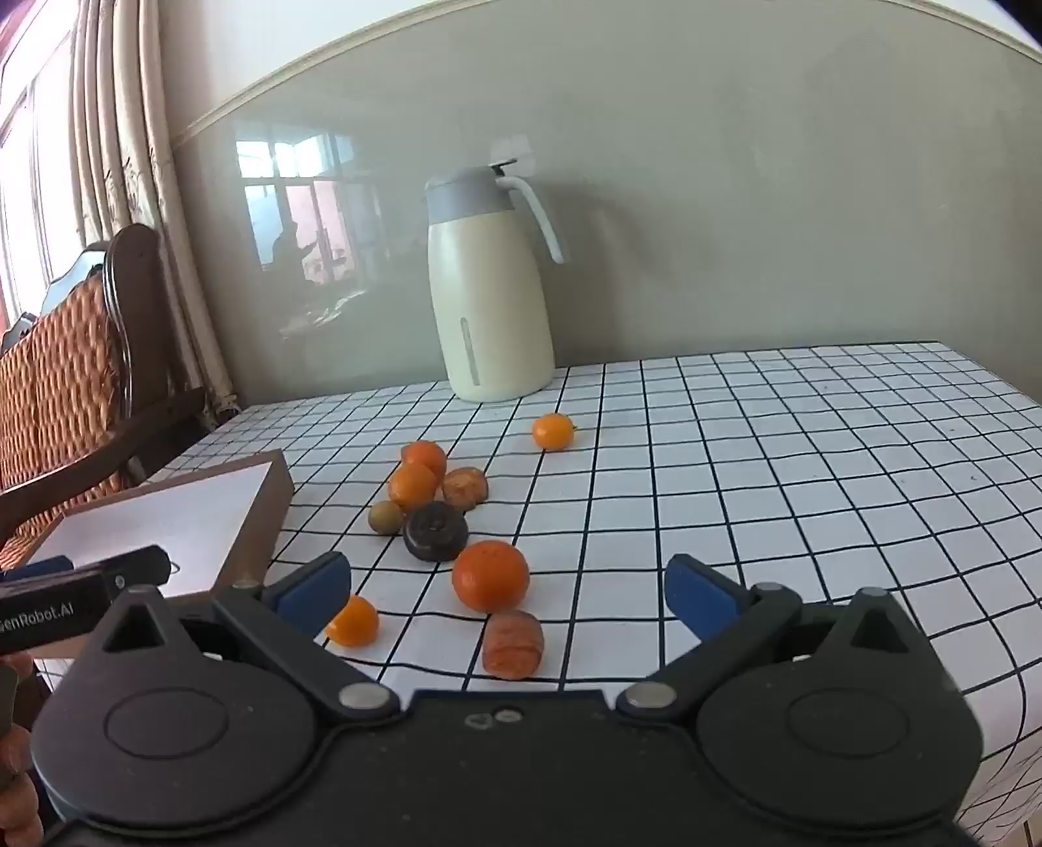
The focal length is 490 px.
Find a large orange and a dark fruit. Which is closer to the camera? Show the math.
Large orange: pixel (490, 571), depth: about 24.8 cm
Dark fruit: pixel (436, 533), depth: about 30.6 cm
Compare the depths: 24.8 < 30.6
Closer to the camera: large orange
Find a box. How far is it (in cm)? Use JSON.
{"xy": [219, 518], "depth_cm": 41.0}
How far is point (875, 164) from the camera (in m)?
0.437
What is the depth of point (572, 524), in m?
0.325
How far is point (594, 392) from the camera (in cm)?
54.1
